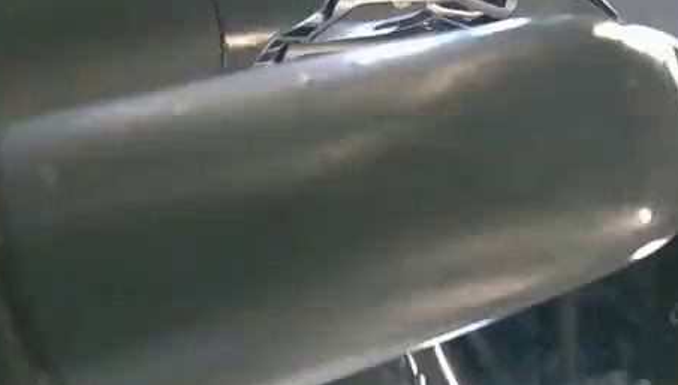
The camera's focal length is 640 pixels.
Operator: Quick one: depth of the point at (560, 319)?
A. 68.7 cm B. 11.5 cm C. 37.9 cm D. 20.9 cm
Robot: C
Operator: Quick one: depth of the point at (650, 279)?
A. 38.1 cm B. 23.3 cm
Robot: A
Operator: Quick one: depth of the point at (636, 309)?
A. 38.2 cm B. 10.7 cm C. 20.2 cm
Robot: A
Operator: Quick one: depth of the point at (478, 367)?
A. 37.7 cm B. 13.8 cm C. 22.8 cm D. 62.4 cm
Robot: A
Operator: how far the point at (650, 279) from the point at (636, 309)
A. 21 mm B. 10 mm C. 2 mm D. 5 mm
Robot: A
